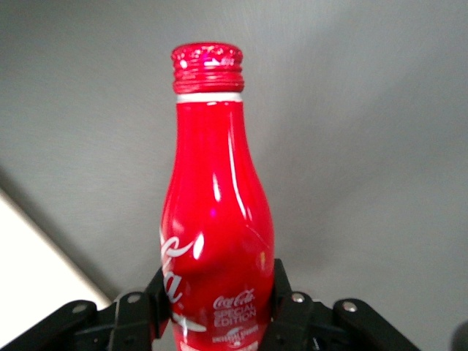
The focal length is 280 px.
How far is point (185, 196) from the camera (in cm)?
11.2
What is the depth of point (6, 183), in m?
0.23
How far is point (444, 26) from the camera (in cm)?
22.7
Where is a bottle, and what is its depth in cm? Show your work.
Position in the image: (216, 233)
Opposite edges: (166, 196), (265, 196)
Size in pixels = 265 - 166 = 99 px
Physical size ~ 4.2 cm
Depth = focal length * physical size / size in pixels = 280 * 4.2 / 99 = 11.9 cm
